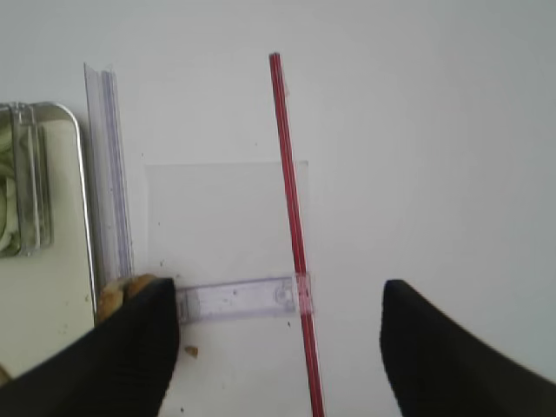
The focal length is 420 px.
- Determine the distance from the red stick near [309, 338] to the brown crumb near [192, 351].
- 11 cm
